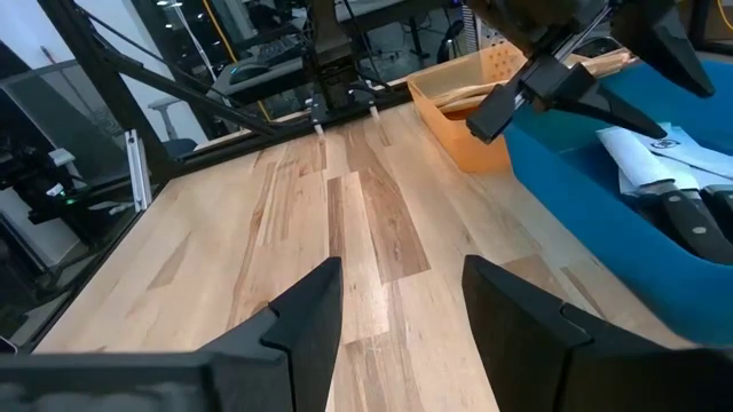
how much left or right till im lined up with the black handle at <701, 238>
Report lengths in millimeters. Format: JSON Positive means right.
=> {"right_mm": 189}
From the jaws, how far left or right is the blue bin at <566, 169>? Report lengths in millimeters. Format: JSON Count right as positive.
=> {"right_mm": 124}
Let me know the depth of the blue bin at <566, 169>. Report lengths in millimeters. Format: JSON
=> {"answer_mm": 262}
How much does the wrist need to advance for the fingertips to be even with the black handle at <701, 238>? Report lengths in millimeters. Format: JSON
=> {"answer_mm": 108}
